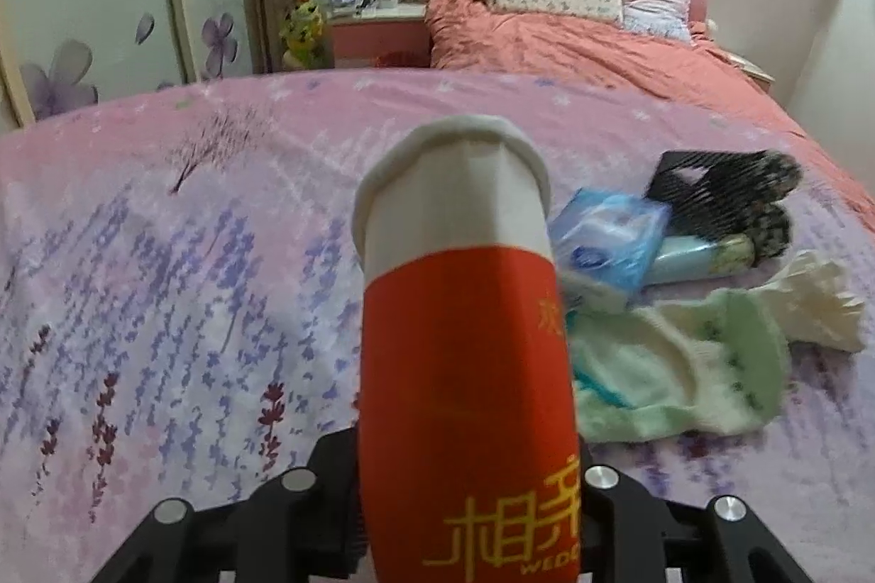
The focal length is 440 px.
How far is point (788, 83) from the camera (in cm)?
207.3
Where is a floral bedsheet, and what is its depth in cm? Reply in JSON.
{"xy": [125, 308], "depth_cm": 17.8}
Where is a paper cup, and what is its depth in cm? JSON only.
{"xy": [468, 424], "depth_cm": 6.6}
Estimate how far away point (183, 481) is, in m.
0.130
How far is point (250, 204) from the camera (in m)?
0.236
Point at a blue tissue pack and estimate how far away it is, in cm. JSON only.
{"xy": [605, 238], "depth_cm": 19.3}
